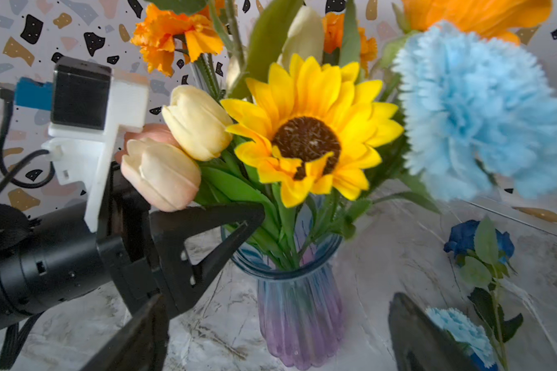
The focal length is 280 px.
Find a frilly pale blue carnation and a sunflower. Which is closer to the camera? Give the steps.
Frilly pale blue carnation: pixel (482, 109), depth ≈ 8.8 cm
Sunflower: pixel (314, 123), depth ≈ 13.7 cm
Compare the depths: 8.8 < 13.7
Closer: frilly pale blue carnation
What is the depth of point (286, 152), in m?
0.132
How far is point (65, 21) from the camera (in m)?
0.531
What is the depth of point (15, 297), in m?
0.163
